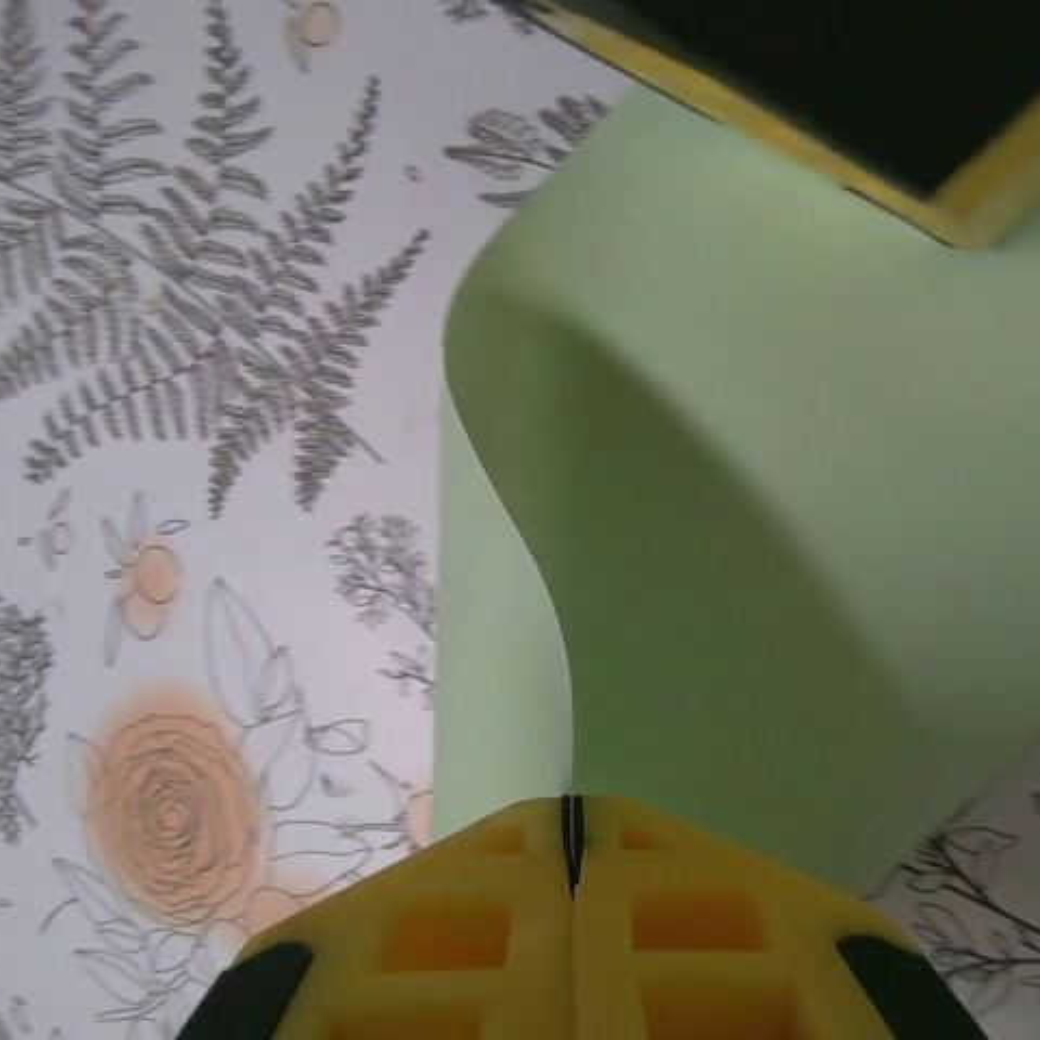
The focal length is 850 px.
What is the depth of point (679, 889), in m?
0.071
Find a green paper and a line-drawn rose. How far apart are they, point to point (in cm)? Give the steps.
Green paper: pixel (850, 486), depth ≈ 11.0 cm
Line-drawn rose: pixel (176, 817), depth ≈ 15.1 cm
Difference across the image ≈ 12.2 cm
Depth difference = 15.1 - 11.0 = 4.1 cm
Total distance = √(difference across the image² + depth difference²) = √(12.2² + 4.1²) = 12.9 cm
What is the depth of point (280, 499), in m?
0.144
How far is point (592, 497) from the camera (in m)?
0.122
